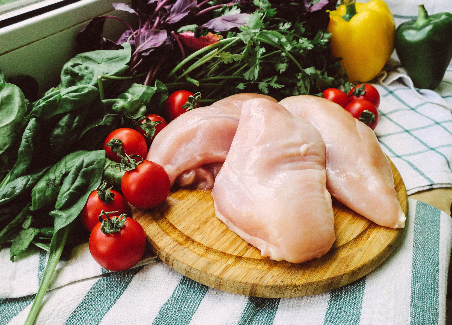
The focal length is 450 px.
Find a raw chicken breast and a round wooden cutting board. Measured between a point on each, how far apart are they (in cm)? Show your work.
Raw chicken breast: pixel (275, 185), depth ~ 36.0 cm
Round wooden cutting board: pixel (245, 264), depth ~ 35.5 cm
Offset across the image ~ 6.6 cm
Depth offset = 36.0 - 35.5 = 0.5 cm
Total distance = sqrt(offset across the image**2 + depth offset**2) = sqrt(6.6**2 + 0.5**2) = 6.6 cm
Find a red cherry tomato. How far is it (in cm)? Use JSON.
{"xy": [118, 246], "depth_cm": 34.3}
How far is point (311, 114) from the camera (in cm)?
44.0
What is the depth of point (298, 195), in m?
0.356
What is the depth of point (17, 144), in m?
0.389
